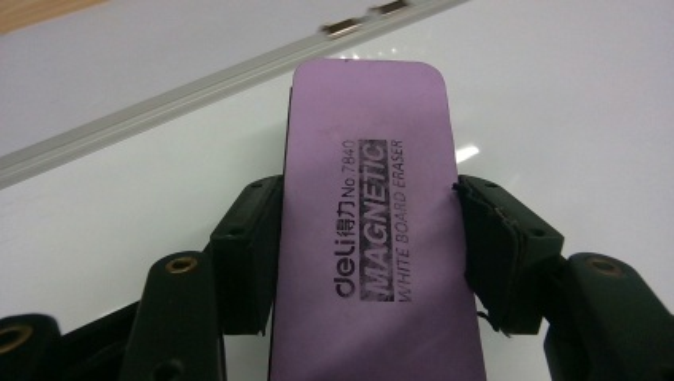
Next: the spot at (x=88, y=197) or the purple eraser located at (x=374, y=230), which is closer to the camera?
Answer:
The purple eraser located at (x=374, y=230) is the nearer one.
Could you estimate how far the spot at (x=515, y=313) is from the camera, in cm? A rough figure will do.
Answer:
It's roughly 7 cm from the lens.
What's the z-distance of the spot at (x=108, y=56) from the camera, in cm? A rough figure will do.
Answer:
I'd estimate 20 cm.
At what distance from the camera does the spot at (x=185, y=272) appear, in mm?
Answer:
I'd say 63 mm.
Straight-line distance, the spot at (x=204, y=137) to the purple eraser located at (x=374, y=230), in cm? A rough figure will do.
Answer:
Somewhere around 11 cm.
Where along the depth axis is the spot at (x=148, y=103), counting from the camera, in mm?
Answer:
It's 174 mm away.
